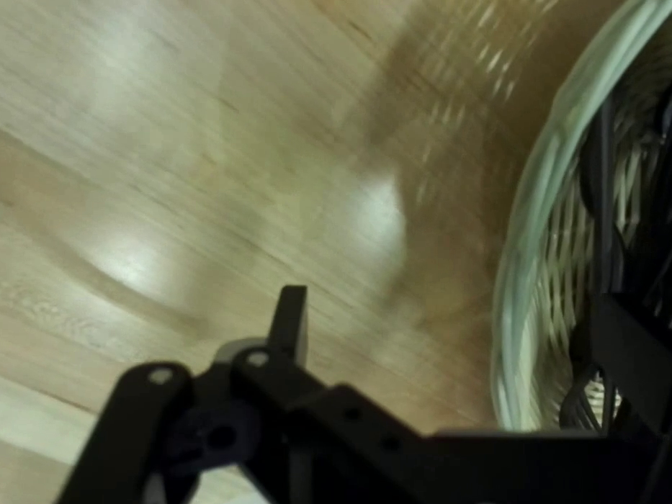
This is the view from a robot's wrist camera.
- pixel [184, 441] distance from lens (cm): 10.5
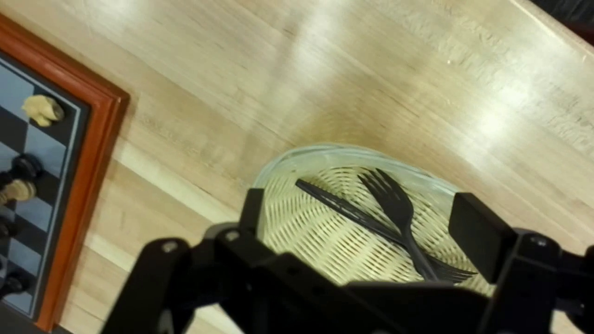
- pixel [467, 28] distance from lens (cm): 22.0
